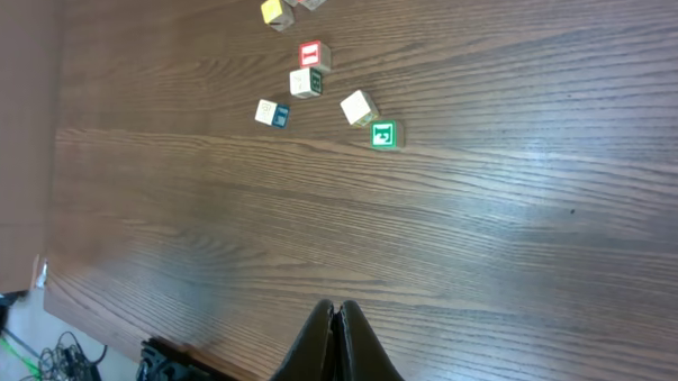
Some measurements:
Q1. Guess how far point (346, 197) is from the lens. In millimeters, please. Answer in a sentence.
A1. The camera is separated from point (346, 197) by 464 mm.

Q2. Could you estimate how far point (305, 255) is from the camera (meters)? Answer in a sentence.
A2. Relative to the camera, point (305, 255) sits at a depth of 0.493 m.

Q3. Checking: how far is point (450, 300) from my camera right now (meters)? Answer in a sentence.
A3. Seen from the camera, point (450, 300) lies at a depth of 0.403 m.

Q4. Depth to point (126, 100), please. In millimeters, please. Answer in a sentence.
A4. Point (126, 100) is at a depth of 690 mm.

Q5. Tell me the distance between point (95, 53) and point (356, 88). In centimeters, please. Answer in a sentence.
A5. Taking depth into account, point (95, 53) and point (356, 88) are 62.3 cm apart.

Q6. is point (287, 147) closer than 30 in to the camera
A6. Yes.

